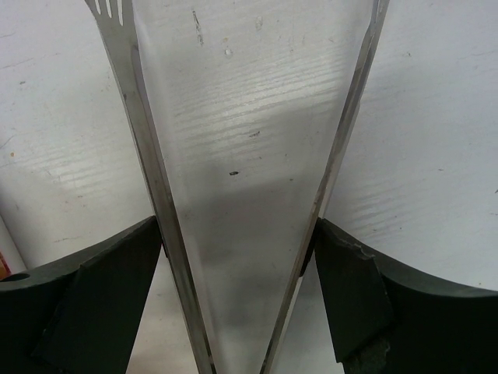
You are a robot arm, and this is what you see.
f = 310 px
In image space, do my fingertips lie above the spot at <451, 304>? Yes.
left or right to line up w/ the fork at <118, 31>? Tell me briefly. Left, that's it.
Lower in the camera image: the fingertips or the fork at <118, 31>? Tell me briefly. In the camera image, the fingertips appear lower than the fork at <118, 31>.
